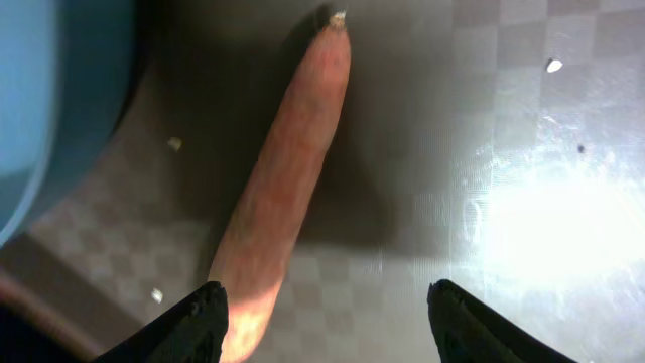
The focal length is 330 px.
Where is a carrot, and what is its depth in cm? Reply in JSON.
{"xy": [260, 235], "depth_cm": 11.3}
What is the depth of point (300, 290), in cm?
13.6
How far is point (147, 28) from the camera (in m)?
0.114
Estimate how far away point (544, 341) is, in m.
0.123
